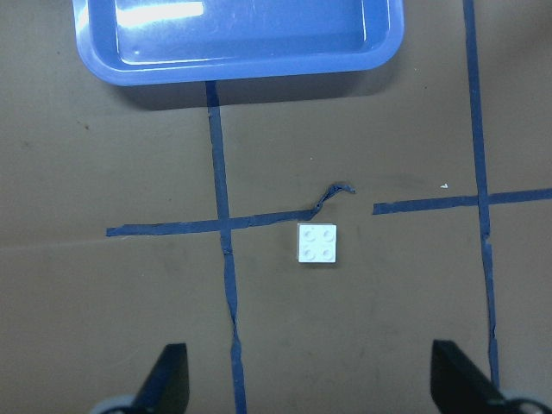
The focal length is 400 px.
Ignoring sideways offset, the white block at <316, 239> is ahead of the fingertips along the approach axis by 18.3 cm.
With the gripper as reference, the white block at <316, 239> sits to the right.
